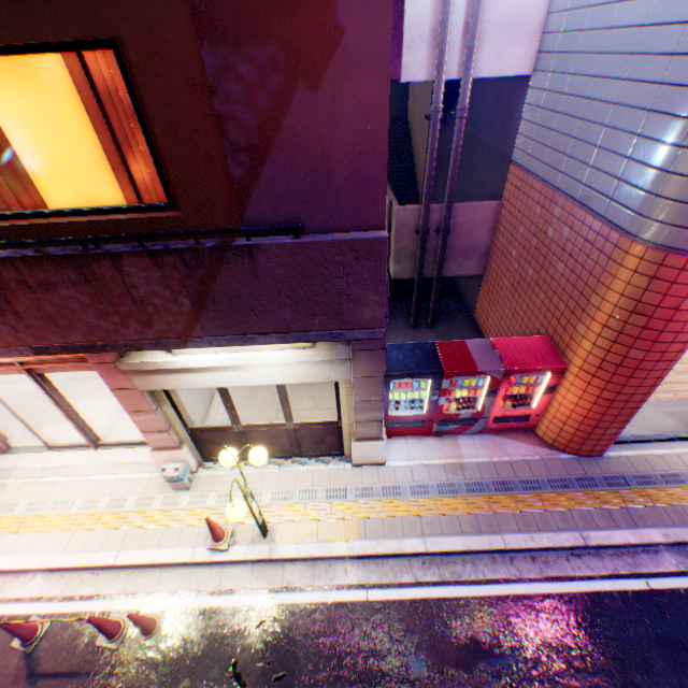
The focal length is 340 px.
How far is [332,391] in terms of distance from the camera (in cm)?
891

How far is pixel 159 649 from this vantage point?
5324 mm

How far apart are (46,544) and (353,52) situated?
8943 millimetres

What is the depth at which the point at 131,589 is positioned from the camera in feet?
19.5

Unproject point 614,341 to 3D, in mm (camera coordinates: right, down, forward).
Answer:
(4326, -43, 5504)

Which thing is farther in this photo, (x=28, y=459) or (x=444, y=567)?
(x=28, y=459)

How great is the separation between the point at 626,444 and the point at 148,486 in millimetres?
10150

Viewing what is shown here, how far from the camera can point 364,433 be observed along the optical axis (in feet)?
21.7

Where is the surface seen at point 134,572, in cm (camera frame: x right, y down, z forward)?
(-373, 407, 613)

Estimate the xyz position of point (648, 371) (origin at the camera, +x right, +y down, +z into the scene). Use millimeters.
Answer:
(4938, 444, 5574)

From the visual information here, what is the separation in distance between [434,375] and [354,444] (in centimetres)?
207

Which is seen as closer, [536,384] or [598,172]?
[598,172]

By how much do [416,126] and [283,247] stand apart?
426 inches

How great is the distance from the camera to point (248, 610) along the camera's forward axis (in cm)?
565

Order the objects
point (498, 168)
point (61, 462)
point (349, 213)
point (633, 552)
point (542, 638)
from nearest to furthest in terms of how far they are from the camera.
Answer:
point (349, 213), point (542, 638), point (633, 552), point (61, 462), point (498, 168)

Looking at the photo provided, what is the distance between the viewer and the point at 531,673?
493 cm

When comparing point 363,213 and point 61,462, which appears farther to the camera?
point 61,462

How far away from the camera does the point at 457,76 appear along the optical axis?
7051 millimetres

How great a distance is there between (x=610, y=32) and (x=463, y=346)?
5.16 m

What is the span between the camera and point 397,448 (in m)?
7.56

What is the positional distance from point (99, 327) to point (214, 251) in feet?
5.50

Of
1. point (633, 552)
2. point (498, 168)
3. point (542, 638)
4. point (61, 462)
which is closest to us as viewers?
point (542, 638)

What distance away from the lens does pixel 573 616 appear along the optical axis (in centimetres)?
540
